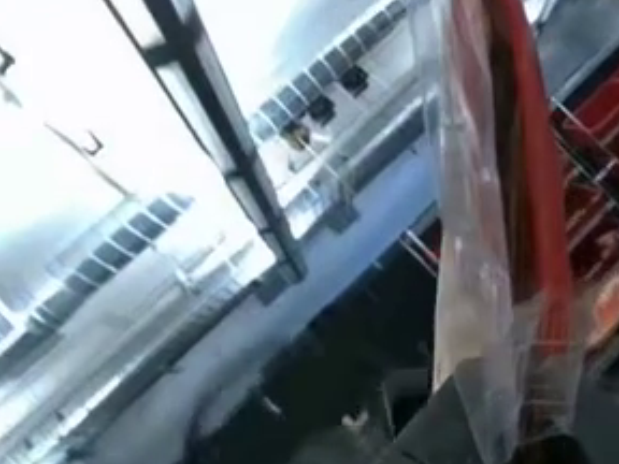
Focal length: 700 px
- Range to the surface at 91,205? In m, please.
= 4.313
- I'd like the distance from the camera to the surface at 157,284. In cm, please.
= 472.3
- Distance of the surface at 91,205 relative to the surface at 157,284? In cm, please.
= 70.2
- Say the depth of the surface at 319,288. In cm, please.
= 483.5
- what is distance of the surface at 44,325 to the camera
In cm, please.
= 436.6
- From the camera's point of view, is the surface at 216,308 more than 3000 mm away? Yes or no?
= yes
